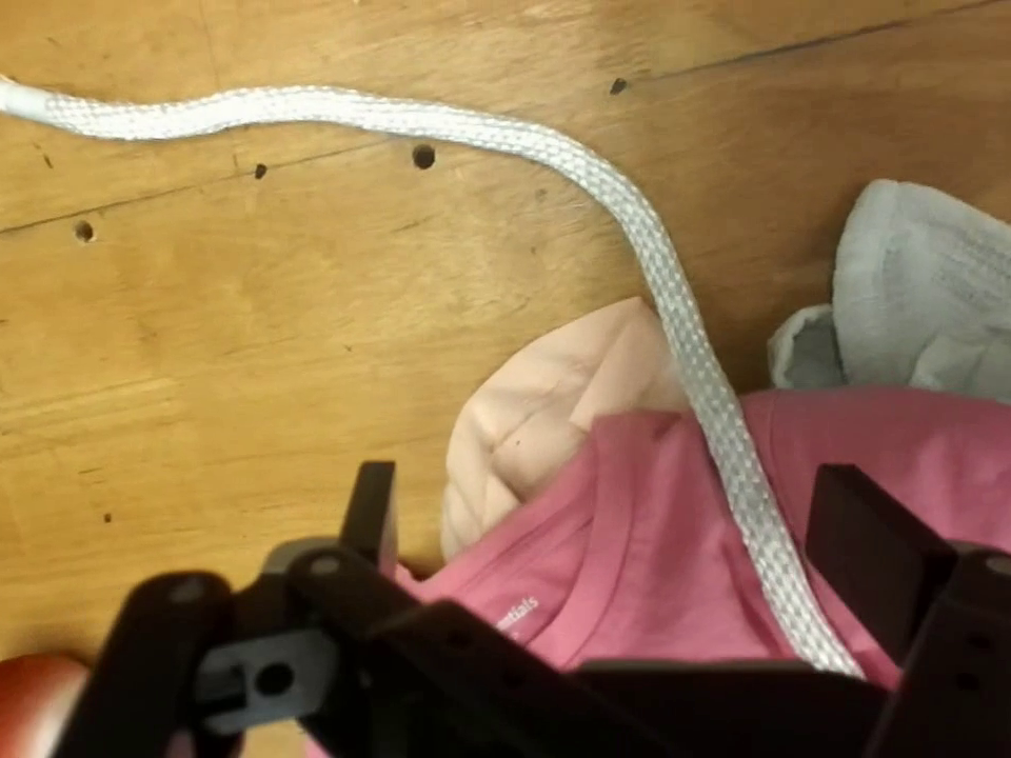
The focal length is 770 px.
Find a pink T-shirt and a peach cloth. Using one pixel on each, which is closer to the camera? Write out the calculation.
Pink T-shirt: at (609, 575), depth ≈ 24.8 cm
Peach cloth: at (595, 370), depth ≈ 29.6 cm
Depths: 24.8 < 29.6
Closer to the camera: pink T-shirt
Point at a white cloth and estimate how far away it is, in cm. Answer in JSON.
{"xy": [959, 330], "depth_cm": 22.5}
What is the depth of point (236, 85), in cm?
31.5
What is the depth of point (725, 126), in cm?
27.7
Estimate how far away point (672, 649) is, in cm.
24.4
